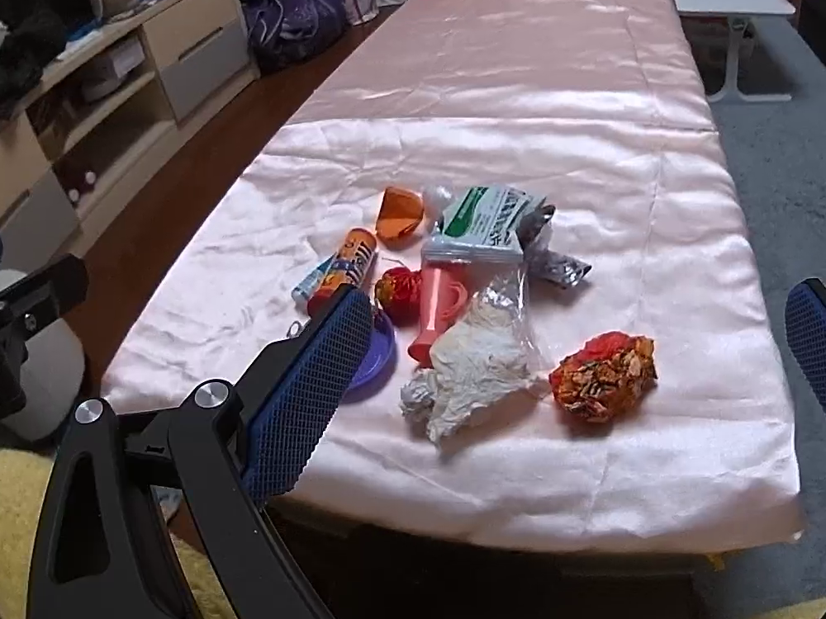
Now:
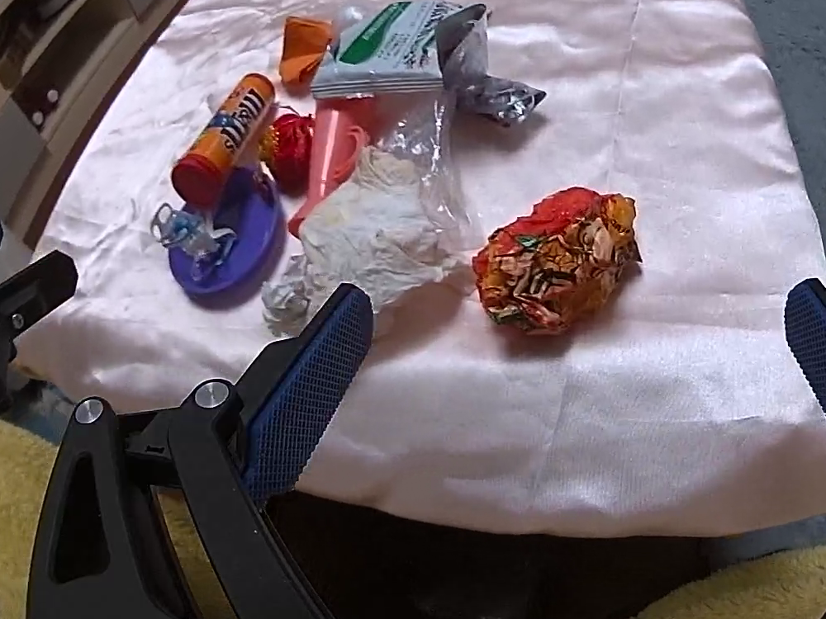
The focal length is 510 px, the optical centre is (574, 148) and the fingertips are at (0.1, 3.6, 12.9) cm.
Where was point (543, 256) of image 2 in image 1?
[599, 372]
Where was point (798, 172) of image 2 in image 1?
[765, 319]
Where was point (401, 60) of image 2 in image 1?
[487, 237]
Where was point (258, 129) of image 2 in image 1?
[369, 274]
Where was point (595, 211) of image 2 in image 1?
[629, 346]
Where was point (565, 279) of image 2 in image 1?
[612, 386]
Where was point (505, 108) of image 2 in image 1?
[563, 276]
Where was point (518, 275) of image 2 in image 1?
[583, 383]
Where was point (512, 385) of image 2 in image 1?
[573, 454]
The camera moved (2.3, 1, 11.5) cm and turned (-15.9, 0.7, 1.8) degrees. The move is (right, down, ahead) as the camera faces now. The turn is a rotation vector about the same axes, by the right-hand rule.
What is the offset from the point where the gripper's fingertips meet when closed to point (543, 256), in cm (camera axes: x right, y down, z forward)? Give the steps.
Match in image 1: (599, 372)
Lens distortion: small
With the camera's turn undone = (599, 372) rotated by (15.9, -0.7, -1.8) degrees = (595, 217)
Parallax in x = 595 − 543 = 52 px
Pixels from centre = 595 − 574 = 21 px
Depth = (focal length × move right − pixels from centre × move ahead) ÷ parallax = (510 × 2.3 − 21 × 11.5) ÷ 52 = (1173 − 241.5) ÷ 52 = 931.5 ÷ 52 = 17.9 cm
Right of the camera = (x − centre x) × depth ÷ focal length = (543 − 574) × 17.9 ÷ 510 = -1.1 cm
Down from the camera = (y − centre y) × depth ÷ focal length = (256 − 148) × 17.9 ÷ 510 = 3.8 cm
Offset = (right, down, depth) − fingertips = (-1.1, 3.8, 17.9) − (0.1, 3.6, 12.9) = (-1.2, 0.2, 5.0) cm
Would closing now pinch that exact spot? no
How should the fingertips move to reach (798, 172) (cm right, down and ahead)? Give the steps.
Match in image 1: (765, 319)
Lens distortion: too large to triangulate
Estimated depth ≈ 22.8 cm
Right of the camera ≈ 10.7 cm
Down from the camera ≈ 1.2 cm
Offset = (right, down, depth) − fingertips = (10.7, 1.2, 22.8) − (0.1, 3.6, 12.9) = (10.6, -2.4, 9.9) cm
Would closing now pinch that exact spot? no
